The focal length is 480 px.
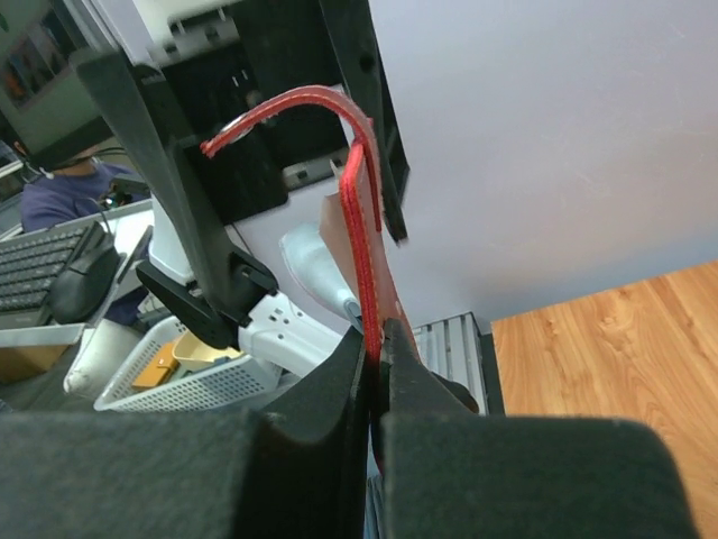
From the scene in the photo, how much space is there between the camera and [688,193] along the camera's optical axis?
647mm

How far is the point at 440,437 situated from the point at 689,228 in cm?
80.5

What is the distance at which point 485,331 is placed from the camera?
2.609 ft

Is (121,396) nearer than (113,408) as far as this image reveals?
No

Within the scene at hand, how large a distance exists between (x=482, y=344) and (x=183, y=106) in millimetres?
608

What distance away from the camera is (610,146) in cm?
63.0

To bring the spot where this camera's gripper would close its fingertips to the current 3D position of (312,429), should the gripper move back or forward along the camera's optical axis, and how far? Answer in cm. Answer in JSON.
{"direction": "back", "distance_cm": 8.0}

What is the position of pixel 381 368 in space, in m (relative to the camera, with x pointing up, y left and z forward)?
(-0.021, -0.005, 0.104)

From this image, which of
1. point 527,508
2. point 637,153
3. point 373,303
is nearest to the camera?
point 527,508

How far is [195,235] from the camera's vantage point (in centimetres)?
20.7

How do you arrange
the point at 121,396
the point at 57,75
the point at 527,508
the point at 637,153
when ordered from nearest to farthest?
the point at 527,508
the point at 57,75
the point at 637,153
the point at 121,396

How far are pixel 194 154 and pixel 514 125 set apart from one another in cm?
50.6

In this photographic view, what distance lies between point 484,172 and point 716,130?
1.020ft

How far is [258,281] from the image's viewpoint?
0.538 m

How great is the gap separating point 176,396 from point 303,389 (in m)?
0.825

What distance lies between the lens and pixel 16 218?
415.8 cm

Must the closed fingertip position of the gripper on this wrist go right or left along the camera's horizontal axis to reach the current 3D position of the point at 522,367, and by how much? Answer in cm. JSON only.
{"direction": "right", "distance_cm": 22.1}

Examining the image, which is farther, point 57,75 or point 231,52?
point 57,75

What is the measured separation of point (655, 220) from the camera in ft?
2.210

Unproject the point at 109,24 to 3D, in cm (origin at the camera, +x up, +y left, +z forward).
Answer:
(30.7, 31.1, 62.7)

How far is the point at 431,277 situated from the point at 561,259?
20.6cm

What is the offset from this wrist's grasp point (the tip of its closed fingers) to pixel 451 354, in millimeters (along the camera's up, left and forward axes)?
(-113, -138, 593)

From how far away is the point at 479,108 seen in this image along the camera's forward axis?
63.0 cm

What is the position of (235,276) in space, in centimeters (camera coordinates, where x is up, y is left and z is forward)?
(-0.8, 13.3, 53.7)

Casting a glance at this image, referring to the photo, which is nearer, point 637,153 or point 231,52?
point 231,52

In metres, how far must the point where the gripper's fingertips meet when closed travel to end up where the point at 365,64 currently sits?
0.130

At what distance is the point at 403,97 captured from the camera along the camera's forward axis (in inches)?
25.03
